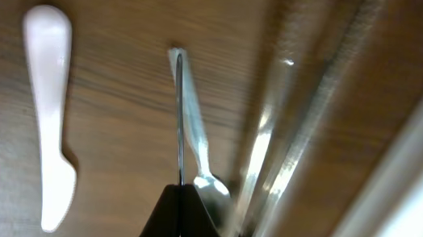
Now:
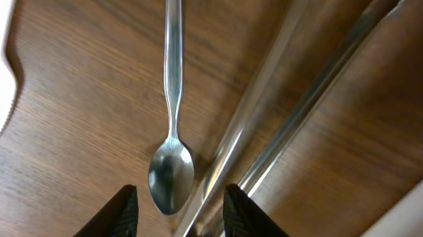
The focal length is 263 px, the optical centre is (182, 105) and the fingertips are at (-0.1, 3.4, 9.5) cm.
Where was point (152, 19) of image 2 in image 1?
[170, 99]
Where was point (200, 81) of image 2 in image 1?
[216, 130]
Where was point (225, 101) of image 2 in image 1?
[237, 138]
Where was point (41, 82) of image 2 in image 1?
[93, 163]
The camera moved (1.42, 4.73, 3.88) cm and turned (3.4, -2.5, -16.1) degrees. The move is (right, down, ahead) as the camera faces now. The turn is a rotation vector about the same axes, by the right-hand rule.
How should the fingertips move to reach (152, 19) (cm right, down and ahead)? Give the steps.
Same point in image 1: (170, 99)
Lens distortion: small
Corrected for the turn = (170, 99) rotated by (-3.4, 2.5, 16.1) degrees = (181, 113)
Disparity in y = 113 - 19 = 94 px
Pixels from centre = 113 - 105 = 8 px
Depth = (focal length × move down - pixels from centre × move ahead) / disparity = (263 × 4.73 - 8 × 3.88) / 94 = (1243.99 - 31.04) / 94 = 1212.95 / 94 = 12.9 cm
Right of the camera = (x - centre x) × depth / focal length = (152 - 182) × 12.9 / 263 = -1.5 cm
Down from the camera = (y - centre y) × depth / focal length = (19 - 105) × 12.9 / 263 = -4.2 cm
Offset = (right, down, depth) - fingertips = (-1.5, -4.2, 12.9) - (-0.1, 3.4, 9.5) = (-1.4, -7.6, 3.4) cm
Between the fingers? no
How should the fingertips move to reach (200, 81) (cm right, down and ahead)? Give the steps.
Same point in image 1: (216, 130)
Lens distortion: small
Corrected for the turn = (216, 130) rotated by (-3.4, 2.5, 16.1) degrees = (217, 156)
Disparity in y = 156 - 81 = 75 px
Pixels from centre = 156 - 105 = 51 px
Depth = (focal length × move down - pixels from centre × move ahead) / disparity = (263 × 4.73 - 51 × 3.88) / 75 = (1243.99 - 197.88) / 75 = 1046.11 / 75 = 13.9 cm
Right of the camera = (x - centre x) × depth / focal length = (200 - 182) × 13.9 / 263 = 1.0 cm
Down from the camera = (y - centre y) × depth / focal length = (81 - 105) × 13.9 / 263 = -1.3 cm
Offset = (right, down, depth) - fingertips = (1.0, -1.3, 13.9) - (-0.1, 3.4, 9.5) = (1.1, -4.7, 4.4) cm
Between the fingers? no
